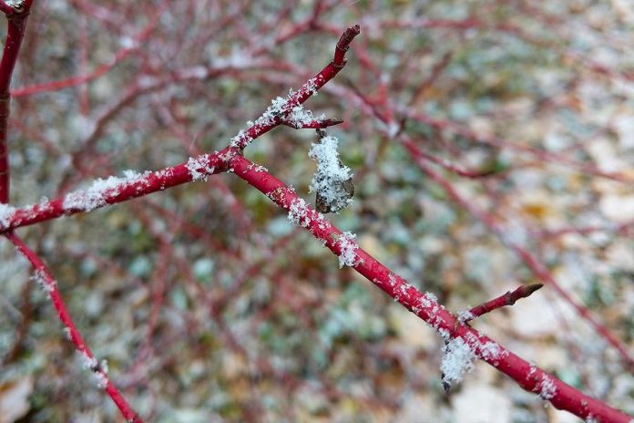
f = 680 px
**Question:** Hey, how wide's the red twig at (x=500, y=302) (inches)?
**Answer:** About 0.1 in.

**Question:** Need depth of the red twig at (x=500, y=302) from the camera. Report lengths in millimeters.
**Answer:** Estimated at 182 mm.

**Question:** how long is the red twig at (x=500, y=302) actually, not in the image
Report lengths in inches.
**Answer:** I'd put the red twig at (x=500, y=302) at 0.9 in.

